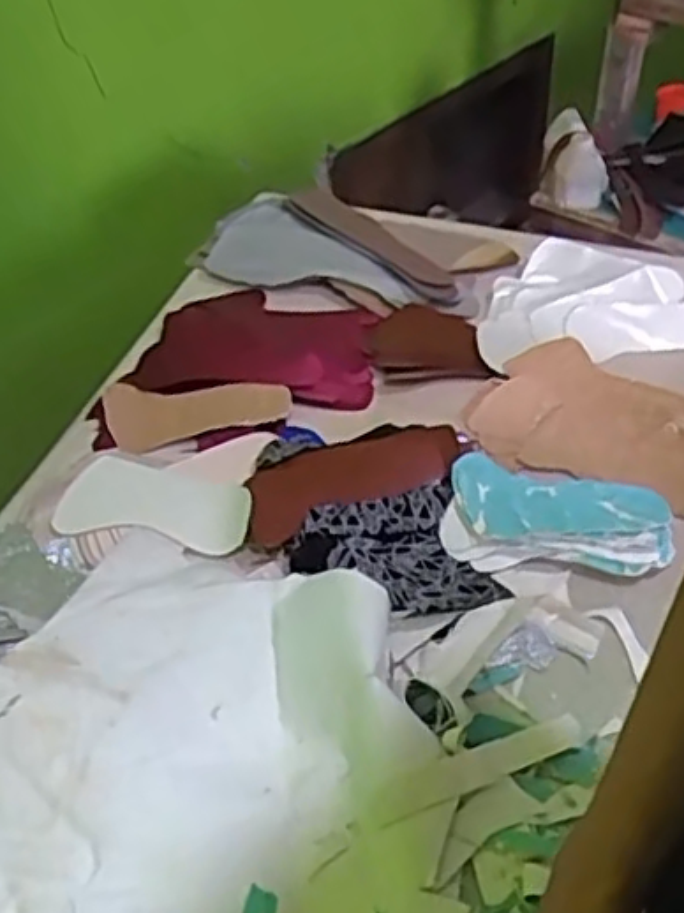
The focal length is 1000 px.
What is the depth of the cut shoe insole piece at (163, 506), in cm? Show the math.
Endpoints: (64, 490), (250, 517)
Real size ~ 15.3 cm
Size in the image = sqrt((250 - 64)**2 + (517 - 490)**2) = 188 px
Depth = focal length * real size / size in the image = 1000 * 15.3 / 188 = 81.4 cm
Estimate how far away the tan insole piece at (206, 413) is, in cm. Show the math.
Endpoints: (103, 414), (288, 416)
Real size ~ 16.7 cm
Size in the image = sqrt((288 - 103)**2 + (416 - 414)**2) = 185 px
Depth = focal length * real size / size in the image = 1000 * 16.7 / 185 = 90.3 cm
